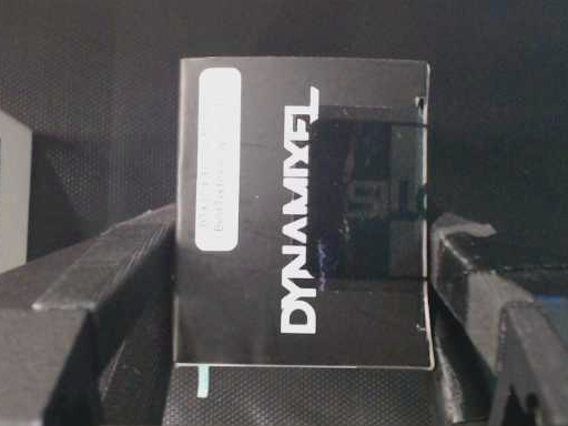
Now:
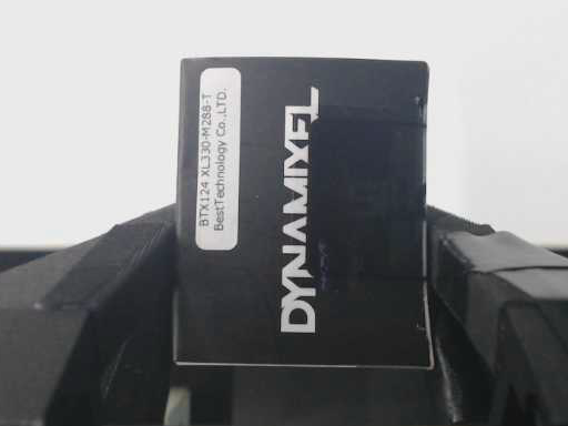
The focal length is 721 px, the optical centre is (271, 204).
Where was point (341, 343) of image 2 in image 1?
moved
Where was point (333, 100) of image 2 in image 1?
moved
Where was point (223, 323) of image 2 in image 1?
moved
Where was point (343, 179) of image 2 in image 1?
moved
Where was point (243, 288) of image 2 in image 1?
moved
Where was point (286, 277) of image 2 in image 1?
moved
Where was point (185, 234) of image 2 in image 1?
moved
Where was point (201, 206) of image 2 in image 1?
moved
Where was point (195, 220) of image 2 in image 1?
moved
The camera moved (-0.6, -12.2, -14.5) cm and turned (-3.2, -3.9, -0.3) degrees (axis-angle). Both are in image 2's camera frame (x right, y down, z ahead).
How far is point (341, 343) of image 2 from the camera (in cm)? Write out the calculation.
In image 1: it moved, so can't triangulate
Depth by eye ≈ 13.2 cm
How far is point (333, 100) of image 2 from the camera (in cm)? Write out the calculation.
In image 1: it moved, so can't triangulate
Depth by eye ≈ 13.6 cm
